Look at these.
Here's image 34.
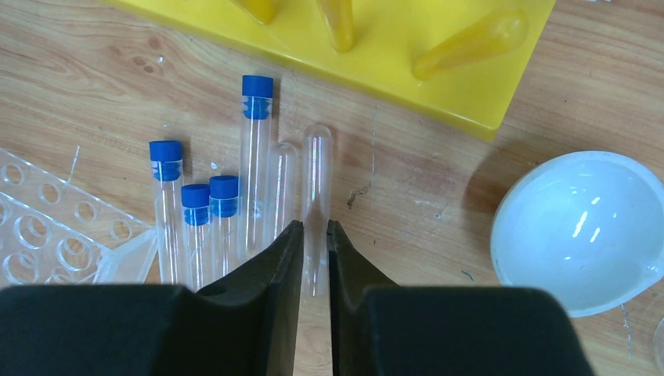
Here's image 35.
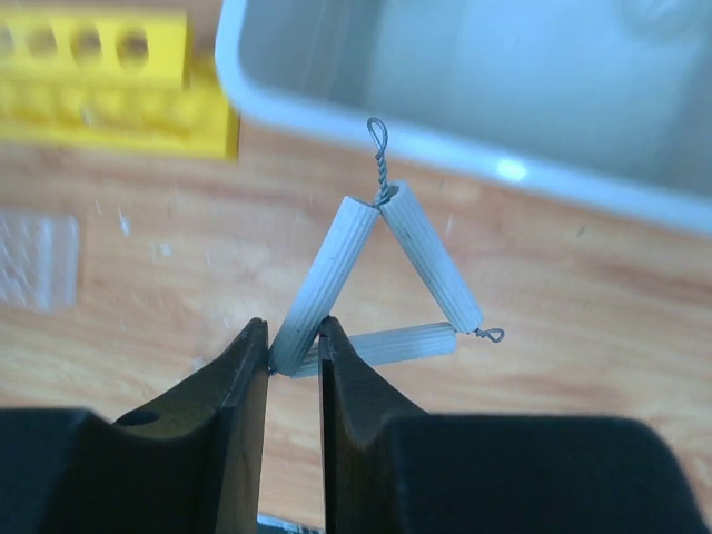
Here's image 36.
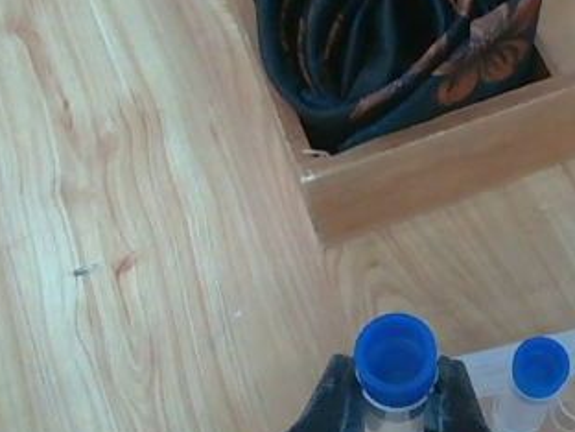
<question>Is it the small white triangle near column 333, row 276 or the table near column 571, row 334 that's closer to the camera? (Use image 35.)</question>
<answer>small white triangle</answer>
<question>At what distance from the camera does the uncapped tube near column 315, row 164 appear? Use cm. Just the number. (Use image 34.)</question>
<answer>14.8</answer>
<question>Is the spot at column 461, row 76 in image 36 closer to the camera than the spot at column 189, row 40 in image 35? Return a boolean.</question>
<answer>true</answer>
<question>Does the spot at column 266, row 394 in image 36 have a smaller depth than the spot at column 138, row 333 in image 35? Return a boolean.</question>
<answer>true</answer>
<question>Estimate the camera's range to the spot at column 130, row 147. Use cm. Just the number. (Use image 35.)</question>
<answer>36.6</answer>
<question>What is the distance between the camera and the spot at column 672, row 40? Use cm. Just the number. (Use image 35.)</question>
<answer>33.2</answer>
